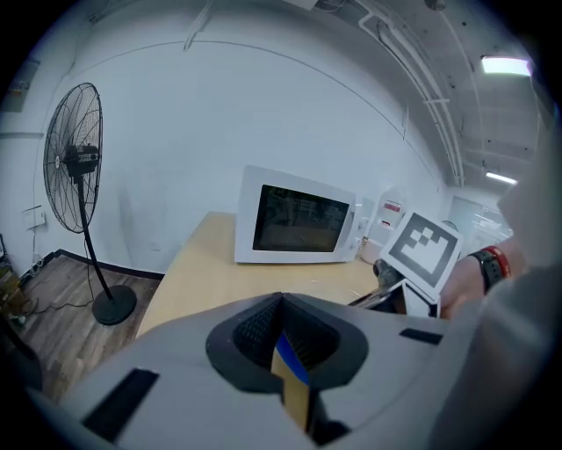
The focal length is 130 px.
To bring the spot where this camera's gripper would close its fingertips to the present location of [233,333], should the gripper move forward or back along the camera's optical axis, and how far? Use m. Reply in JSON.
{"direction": "back", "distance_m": 0.057}

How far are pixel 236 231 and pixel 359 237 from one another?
405 mm

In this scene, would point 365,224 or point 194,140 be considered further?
point 194,140

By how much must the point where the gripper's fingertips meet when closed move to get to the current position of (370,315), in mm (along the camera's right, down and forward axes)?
(45, 0, -48)

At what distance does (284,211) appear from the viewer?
327 millimetres

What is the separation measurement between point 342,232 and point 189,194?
39.41 inches

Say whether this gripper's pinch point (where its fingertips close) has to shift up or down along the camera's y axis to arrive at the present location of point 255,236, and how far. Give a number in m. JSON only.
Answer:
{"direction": "up", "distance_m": 0.029}

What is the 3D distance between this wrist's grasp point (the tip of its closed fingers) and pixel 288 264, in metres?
0.300

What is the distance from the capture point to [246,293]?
261 millimetres

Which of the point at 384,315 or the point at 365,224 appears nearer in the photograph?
the point at 384,315

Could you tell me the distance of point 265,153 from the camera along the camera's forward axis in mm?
912

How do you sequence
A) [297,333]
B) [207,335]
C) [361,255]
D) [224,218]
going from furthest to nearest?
[224,218]
[361,255]
[297,333]
[207,335]

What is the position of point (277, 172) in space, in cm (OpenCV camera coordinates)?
(-1.1, -12.2, 28.5)

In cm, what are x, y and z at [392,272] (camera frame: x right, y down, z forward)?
(10.1, 4.1, 9.8)

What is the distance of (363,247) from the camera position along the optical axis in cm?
58.2

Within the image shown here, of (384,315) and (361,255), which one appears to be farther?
(361,255)

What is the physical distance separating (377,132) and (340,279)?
171.1 centimetres

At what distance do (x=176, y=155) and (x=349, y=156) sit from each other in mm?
1466

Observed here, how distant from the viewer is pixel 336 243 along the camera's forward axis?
42.2cm

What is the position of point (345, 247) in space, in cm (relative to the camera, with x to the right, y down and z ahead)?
(21.2, 6.8, 41.7)

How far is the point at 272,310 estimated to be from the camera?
90mm

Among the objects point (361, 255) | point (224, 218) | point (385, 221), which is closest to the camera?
point (361, 255)

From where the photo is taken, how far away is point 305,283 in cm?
32.9

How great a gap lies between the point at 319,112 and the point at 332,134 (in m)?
0.225

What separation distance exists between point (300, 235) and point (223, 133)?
3.044ft

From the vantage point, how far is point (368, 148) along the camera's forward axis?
1.153 metres

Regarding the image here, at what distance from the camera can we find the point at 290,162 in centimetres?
98.5
